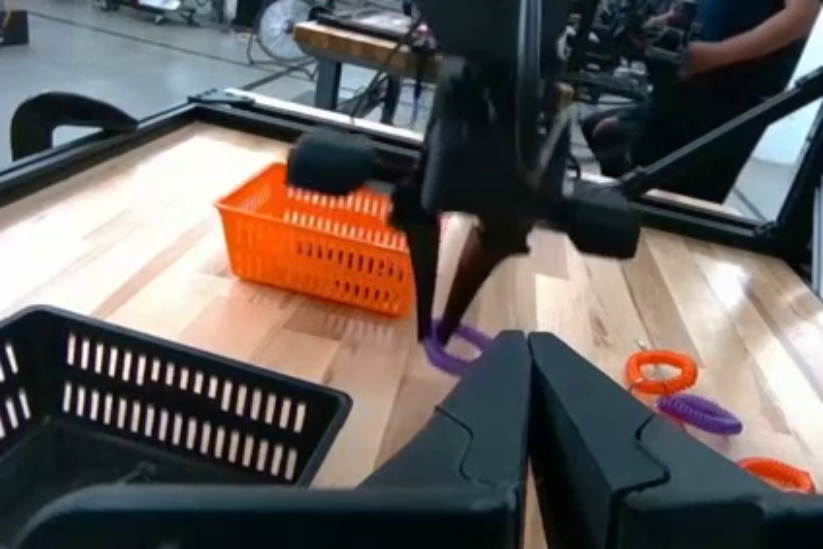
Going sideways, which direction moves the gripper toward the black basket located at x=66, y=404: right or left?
Left.

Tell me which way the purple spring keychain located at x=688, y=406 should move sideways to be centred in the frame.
Left.

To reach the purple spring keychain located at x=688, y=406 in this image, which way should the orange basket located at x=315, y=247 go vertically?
Down.

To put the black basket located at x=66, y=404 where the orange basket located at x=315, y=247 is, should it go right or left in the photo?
Right.

